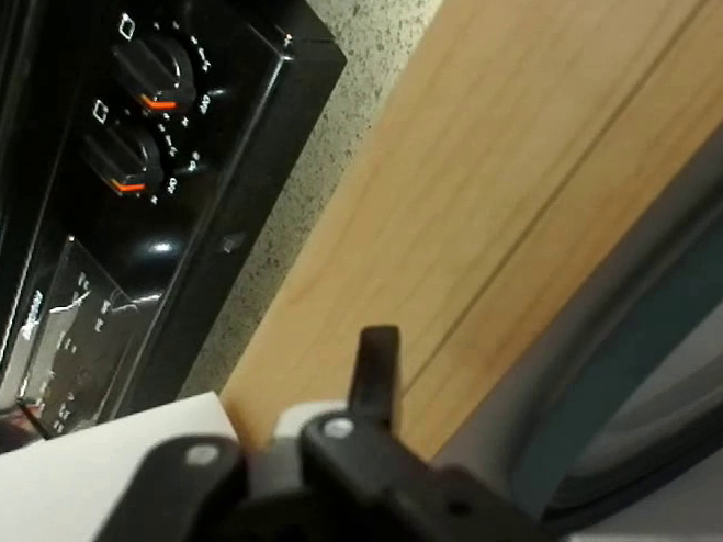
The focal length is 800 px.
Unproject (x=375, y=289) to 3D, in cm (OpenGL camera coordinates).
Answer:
(0.4, -0.5, -19.9)

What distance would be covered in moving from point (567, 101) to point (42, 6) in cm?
65.5

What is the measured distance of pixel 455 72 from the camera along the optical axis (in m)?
0.17

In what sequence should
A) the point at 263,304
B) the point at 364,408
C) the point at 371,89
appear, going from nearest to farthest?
the point at 364,408
the point at 371,89
the point at 263,304

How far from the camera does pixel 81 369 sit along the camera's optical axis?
2.420 feet

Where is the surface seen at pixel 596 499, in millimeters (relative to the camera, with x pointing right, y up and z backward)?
(92, -90, -305)

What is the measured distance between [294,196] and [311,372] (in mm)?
478

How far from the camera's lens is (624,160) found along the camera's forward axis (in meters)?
0.15

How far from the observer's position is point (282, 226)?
70.4 centimetres

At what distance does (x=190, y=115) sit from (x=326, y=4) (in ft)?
0.51

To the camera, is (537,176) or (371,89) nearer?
(537,176)

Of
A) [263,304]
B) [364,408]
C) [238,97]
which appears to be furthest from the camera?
[263,304]

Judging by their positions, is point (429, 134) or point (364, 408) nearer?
point (364, 408)

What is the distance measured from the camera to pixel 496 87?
0.546 feet

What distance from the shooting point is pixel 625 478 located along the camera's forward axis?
31.4 cm

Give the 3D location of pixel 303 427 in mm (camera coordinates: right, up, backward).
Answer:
(-9, -24, -122)

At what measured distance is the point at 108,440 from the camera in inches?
9.06

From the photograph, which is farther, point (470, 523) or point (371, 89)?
point (371, 89)

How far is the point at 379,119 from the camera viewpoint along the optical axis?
0.635 ft

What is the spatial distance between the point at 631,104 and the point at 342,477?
86mm

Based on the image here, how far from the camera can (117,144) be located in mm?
586

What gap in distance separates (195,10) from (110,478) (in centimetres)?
38.6

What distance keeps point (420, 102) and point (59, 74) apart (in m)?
0.60
